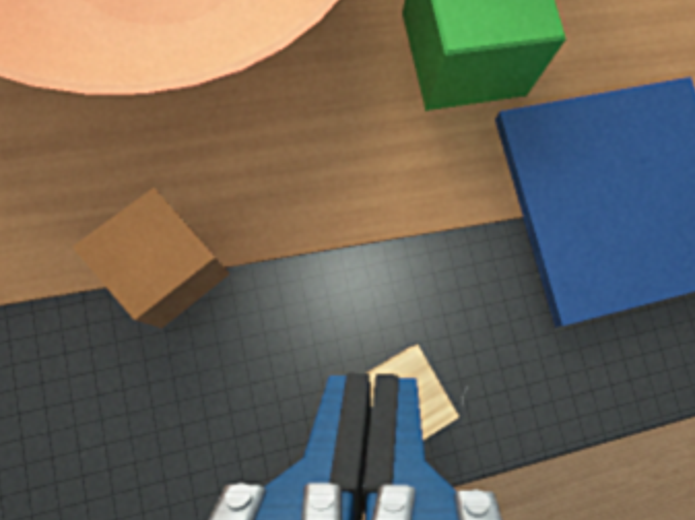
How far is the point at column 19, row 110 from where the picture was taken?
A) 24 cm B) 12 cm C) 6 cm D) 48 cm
A
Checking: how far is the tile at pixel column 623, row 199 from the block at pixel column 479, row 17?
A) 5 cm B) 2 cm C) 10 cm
C
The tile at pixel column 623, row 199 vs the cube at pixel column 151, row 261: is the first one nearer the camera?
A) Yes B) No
B
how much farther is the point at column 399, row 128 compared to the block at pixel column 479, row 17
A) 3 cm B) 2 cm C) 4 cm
C
